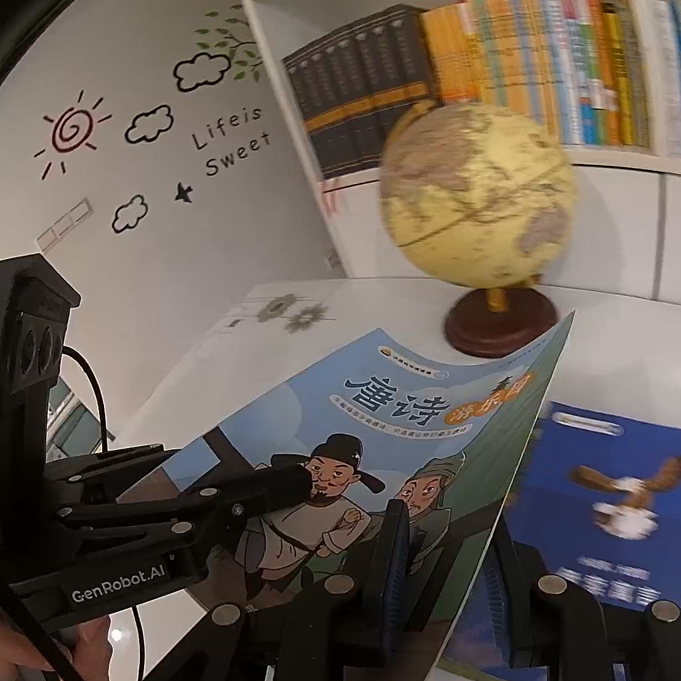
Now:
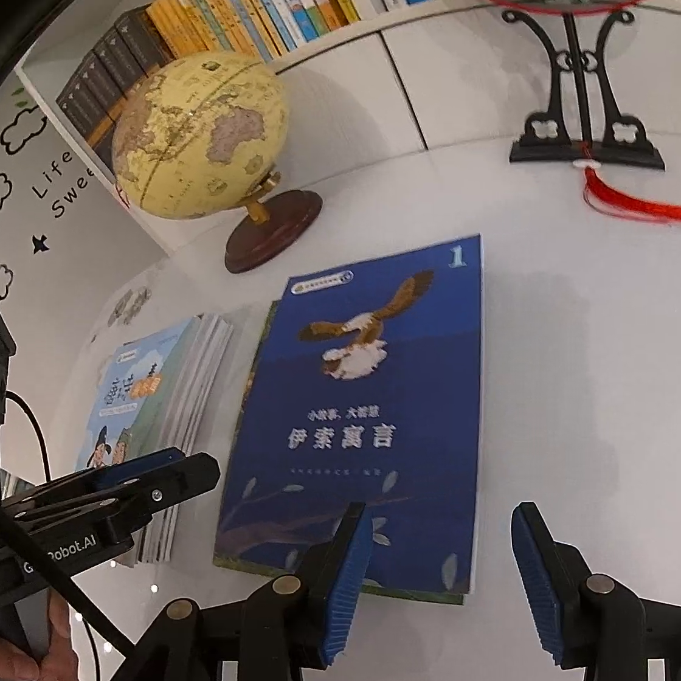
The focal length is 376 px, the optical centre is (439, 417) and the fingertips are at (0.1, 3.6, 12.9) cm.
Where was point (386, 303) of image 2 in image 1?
[652, 475]
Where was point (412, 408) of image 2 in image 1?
[669, 581]
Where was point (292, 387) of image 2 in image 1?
[559, 524]
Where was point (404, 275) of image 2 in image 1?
[663, 450]
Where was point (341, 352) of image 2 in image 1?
[613, 509]
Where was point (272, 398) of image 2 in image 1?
[536, 527]
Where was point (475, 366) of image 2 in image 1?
out of view
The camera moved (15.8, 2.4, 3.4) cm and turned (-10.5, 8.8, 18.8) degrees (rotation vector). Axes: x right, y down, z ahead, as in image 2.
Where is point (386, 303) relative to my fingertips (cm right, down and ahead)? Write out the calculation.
In image 1: (652, 475)
Lens distortion: too large to triangulate
Estimated depth: about 24.2 cm
Right of the camera: about -3.6 cm
Down from the camera: about -7.6 cm
Offset = (right, down, depth) - fingertips = (-3.6, -7.6, 24.2) - (0.1, 3.6, 12.9) = (-3.7, -11.2, 11.3) cm
If I closed now, would that point be between the fingertips? no
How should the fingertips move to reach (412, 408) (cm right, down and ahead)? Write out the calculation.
In image 1: (669, 581)
Lens distortion: too large to triangulate
Estimated depth: about 20.2 cm
Right of the camera = (x - centre x) * depth / focal length = (412 - 439) * 20.2 / 376 = -1.5 cm
Down from the camera = (y - centre y) * depth / focal length = (408 - 417) * 20.2 / 376 = -0.5 cm
Offset = (right, down, depth) - fingertips = (-1.5, -0.5, 20.2) - (0.1, 3.6, 12.9) = (-1.6, -4.1, 7.3) cm
If I closed now, would that point be between the fingertips? no
